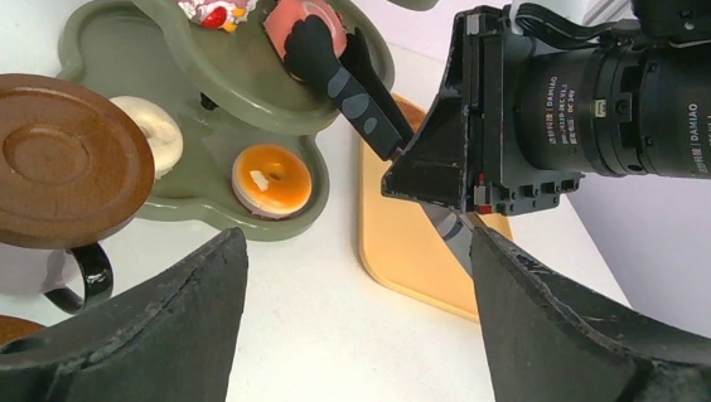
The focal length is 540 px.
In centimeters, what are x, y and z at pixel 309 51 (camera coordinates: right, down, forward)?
(-3.1, -10.0, 35.7)

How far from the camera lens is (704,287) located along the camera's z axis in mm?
742

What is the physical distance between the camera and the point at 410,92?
769 mm

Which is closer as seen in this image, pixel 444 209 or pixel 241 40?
pixel 444 209

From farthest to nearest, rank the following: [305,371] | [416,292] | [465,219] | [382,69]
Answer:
[416,292] → [382,69] → [305,371] → [465,219]

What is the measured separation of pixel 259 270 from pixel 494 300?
33.8 cm

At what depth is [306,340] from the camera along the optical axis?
427 mm

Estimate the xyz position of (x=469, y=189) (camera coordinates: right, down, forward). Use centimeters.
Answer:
(5.7, -0.6, 27.0)

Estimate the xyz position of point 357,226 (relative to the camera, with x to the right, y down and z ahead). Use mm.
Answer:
(2, 24, 539)

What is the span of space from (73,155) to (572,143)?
0.838 ft

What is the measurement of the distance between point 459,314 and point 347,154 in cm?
20.8

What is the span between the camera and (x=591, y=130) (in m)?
0.220

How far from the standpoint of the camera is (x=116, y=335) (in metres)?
0.079

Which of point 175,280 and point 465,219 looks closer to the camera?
point 175,280

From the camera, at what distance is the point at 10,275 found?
1.016 feet

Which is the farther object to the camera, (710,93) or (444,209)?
(444,209)

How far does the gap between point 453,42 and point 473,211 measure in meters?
0.085

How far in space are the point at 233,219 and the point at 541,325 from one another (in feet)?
1.206

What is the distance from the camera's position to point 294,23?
361 mm

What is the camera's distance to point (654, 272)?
0.796 metres

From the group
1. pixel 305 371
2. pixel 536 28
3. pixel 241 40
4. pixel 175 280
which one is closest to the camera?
pixel 175 280

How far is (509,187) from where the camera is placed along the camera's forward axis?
25.0cm

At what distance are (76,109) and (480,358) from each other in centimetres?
40.9
